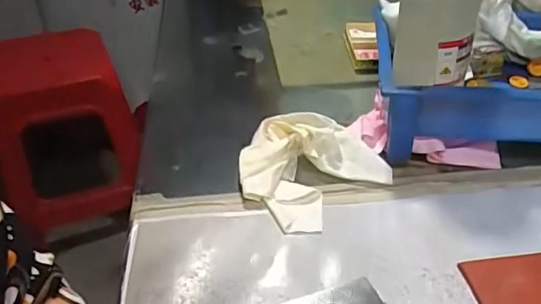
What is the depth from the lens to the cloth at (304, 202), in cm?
49.7
